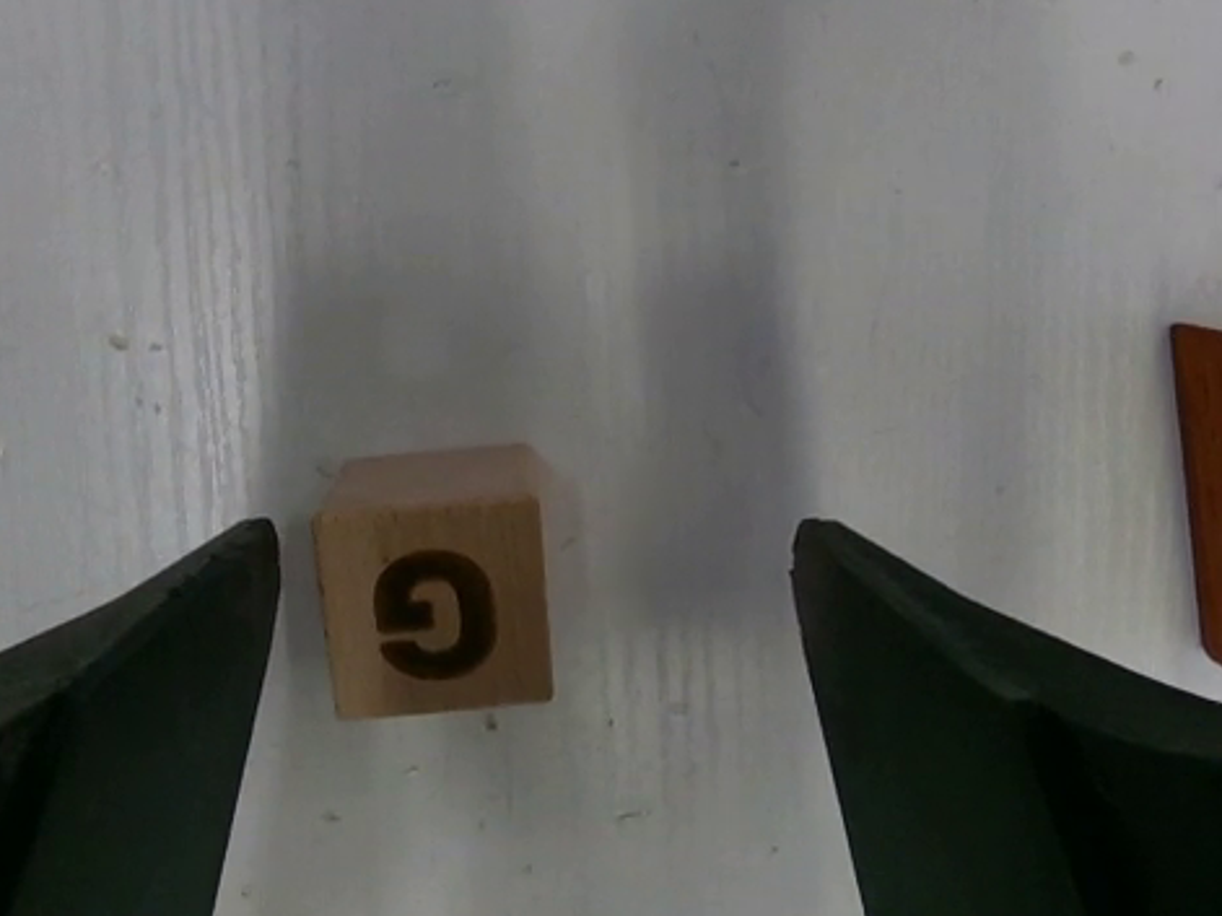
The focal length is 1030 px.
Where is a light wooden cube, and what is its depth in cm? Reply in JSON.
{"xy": [424, 535], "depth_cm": 13.2}
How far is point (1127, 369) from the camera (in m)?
0.163
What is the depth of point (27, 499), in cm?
15.6
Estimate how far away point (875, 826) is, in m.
0.112
